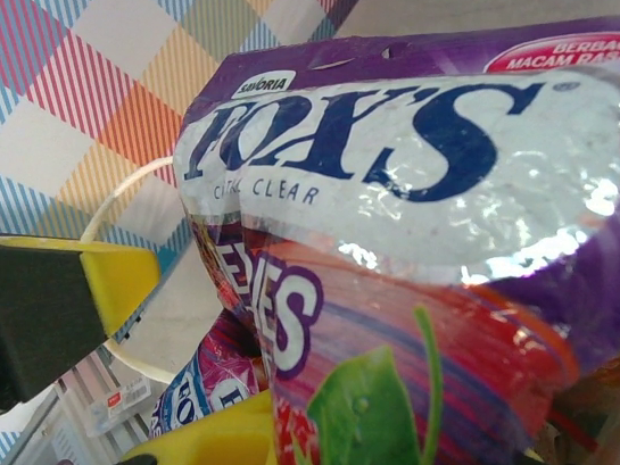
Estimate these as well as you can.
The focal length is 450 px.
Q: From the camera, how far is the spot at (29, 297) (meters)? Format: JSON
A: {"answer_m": 0.161}
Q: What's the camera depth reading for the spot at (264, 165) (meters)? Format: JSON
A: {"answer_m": 0.074}
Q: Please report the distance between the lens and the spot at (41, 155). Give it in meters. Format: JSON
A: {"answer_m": 0.514}
